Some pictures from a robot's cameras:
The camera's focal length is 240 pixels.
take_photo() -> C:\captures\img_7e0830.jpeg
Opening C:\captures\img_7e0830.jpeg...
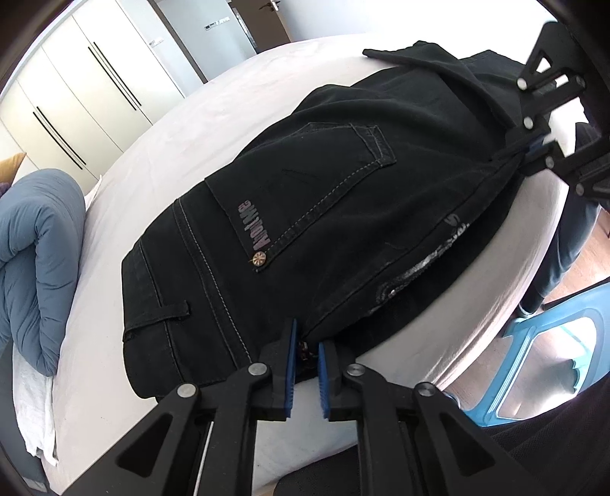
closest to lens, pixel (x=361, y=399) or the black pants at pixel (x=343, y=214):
Pixel (x=361, y=399)
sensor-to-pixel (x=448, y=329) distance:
12.1 cm
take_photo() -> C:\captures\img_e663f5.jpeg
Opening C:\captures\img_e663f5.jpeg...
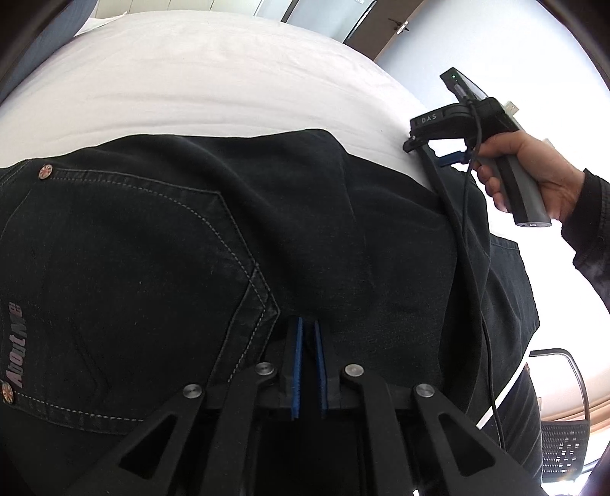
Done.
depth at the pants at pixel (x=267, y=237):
13.0 cm
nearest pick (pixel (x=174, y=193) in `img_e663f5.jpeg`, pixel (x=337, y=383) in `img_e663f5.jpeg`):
Pixel (x=337, y=383) in `img_e663f5.jpeg`
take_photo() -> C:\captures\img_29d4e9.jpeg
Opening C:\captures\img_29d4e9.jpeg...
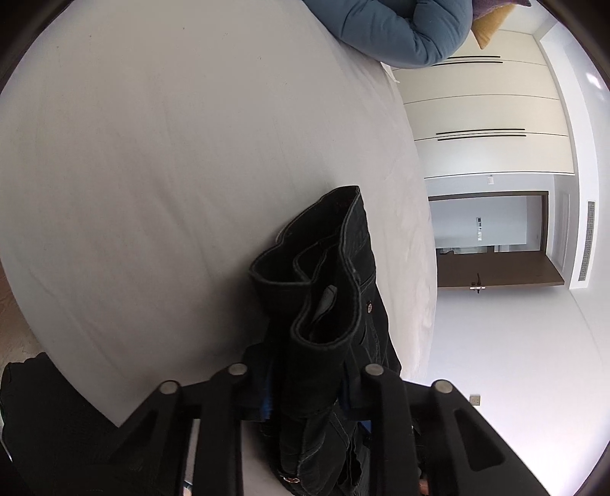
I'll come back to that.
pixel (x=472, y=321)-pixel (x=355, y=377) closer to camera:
Pixel (x=355, y=377)
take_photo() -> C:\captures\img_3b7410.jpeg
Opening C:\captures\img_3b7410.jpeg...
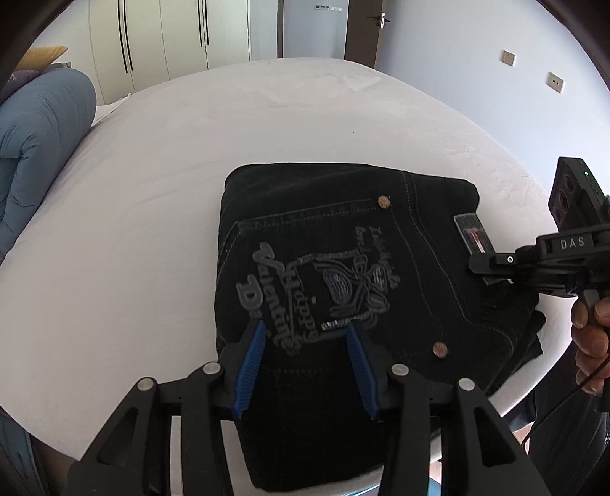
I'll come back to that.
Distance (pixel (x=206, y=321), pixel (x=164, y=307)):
4.2 cm
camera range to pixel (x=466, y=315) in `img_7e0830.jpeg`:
11.9 cm
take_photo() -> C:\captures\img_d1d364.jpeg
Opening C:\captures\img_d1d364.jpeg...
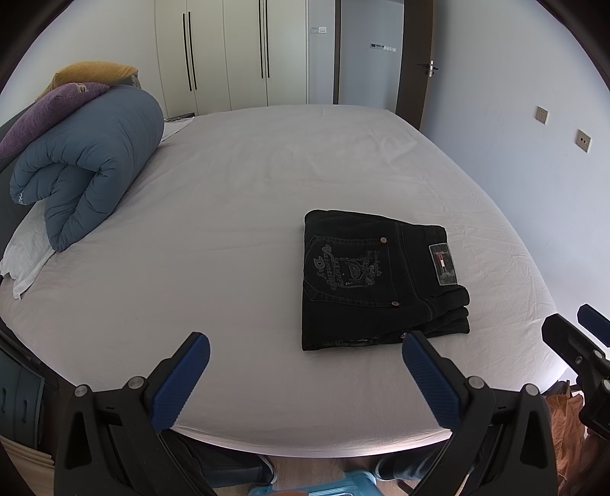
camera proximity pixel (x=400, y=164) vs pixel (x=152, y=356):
Pixel (x=152, y=356)
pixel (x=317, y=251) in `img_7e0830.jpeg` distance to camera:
14.8 cm
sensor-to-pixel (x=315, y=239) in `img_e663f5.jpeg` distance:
14.1 cm
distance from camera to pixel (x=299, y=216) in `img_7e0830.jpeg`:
16.6 cm
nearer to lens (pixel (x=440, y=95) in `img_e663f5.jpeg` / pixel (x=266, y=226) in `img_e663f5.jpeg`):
Pixel (x=266, y=226) in `img_e663f5.jpeg`
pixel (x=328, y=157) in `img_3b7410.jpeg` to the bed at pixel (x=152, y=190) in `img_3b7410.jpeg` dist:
23.4 cm
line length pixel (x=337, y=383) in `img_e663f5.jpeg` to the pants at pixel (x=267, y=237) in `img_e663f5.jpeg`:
8.7 cm
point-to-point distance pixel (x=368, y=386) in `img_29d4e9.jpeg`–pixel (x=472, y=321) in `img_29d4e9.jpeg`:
233.1 cm
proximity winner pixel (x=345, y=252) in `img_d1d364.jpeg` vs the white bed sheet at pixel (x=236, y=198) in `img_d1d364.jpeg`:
Pixel (x=345, y=252) in `img_d1d364.jpeg`
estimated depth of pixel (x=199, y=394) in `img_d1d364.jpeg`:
25.0 cm
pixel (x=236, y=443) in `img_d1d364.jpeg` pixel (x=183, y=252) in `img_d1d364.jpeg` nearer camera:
Pixel (x=236, y=443) in `img_d1d364.jpeg`
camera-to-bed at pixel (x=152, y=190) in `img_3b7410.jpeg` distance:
24.9 cm
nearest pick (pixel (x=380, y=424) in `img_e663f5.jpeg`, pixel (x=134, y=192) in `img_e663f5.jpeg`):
Pixel (x=380, y=424) in `img_e663f5.jpeg`
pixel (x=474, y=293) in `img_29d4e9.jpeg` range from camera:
195.3 cm
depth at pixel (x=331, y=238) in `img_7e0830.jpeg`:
14.5 cm
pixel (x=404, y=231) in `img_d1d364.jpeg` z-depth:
37.8 cm
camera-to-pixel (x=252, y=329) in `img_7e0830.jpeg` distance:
14.8 cm
